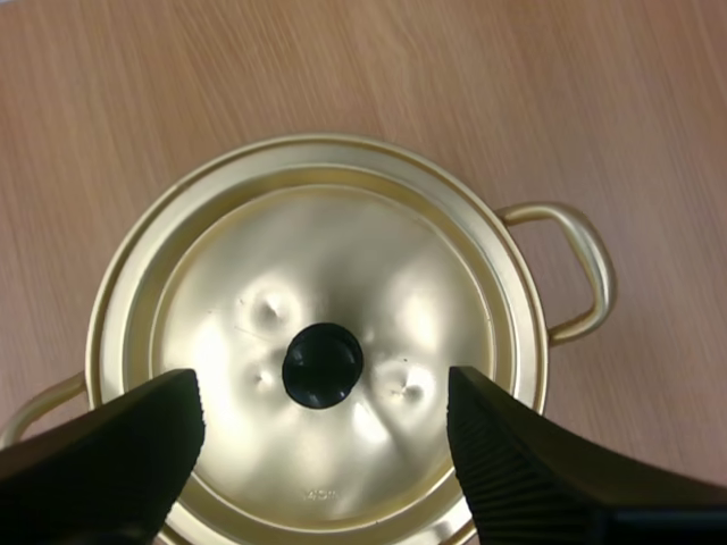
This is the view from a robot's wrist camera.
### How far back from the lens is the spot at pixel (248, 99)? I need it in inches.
9.7 in

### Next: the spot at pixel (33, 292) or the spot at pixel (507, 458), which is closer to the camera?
the spot at pixel (507, 458)

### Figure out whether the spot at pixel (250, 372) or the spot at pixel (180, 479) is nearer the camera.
the spot at pixel (180, 479)

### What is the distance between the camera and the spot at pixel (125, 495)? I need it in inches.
3.3 in

